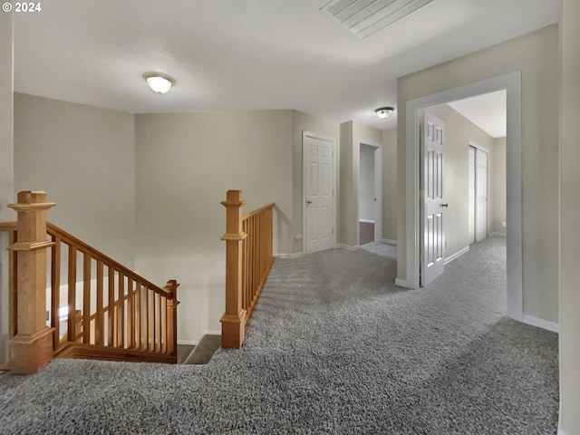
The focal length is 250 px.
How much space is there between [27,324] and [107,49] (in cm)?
218

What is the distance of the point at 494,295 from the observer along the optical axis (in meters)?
2.36

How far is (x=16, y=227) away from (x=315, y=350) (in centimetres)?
177

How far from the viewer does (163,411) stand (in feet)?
3.48

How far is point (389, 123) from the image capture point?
14.9ft

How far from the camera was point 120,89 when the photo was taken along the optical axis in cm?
300

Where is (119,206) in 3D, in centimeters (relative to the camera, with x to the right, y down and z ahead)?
(-264, -18, 391)

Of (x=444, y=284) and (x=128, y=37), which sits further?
(x=444, y=284)

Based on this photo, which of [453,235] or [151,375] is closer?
[151,375]

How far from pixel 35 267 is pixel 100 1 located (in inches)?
66.2

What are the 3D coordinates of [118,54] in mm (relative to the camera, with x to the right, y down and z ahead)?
(-1527, -1447, 2250)

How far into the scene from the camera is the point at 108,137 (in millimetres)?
3748

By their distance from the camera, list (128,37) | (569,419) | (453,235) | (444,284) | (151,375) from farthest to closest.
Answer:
(453,235)
(444,284)
(128,37)
(151,375)
(569,419)

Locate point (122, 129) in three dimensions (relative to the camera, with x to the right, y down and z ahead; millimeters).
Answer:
(-2555, -1350, 3865)

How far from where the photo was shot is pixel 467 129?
4.26 m

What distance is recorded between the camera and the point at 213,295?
4.00 metres

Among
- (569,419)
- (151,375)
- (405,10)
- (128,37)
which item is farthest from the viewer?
(128,37)

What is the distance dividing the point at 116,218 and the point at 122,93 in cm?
183

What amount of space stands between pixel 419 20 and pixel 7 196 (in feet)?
9.11

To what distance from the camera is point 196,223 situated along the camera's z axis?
4.07 m

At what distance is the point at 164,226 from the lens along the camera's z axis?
161 inches

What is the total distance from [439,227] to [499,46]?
68.7 inches

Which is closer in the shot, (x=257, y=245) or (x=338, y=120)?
(x=257, y=245)
